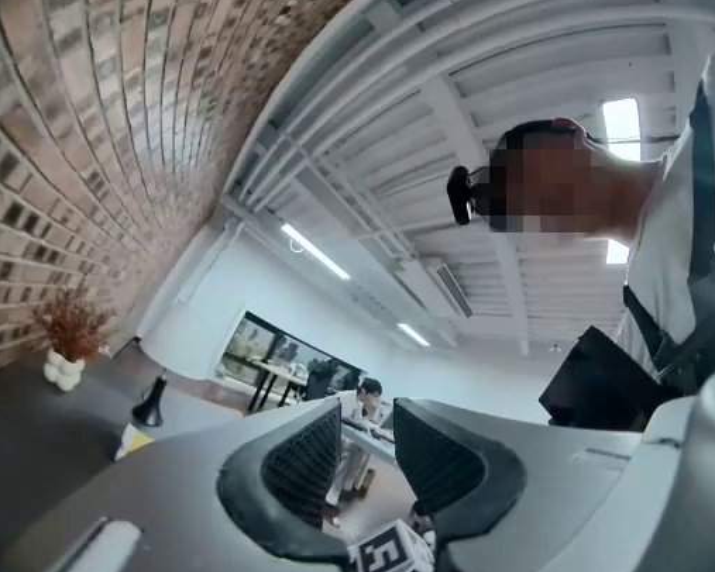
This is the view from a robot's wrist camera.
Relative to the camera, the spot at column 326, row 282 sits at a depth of 388 cm.
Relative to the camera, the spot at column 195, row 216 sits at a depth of 196 cm.
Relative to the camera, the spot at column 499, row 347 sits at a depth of 406 cm.
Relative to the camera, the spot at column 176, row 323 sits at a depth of 267 cm.
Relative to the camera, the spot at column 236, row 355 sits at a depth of 341 cm.
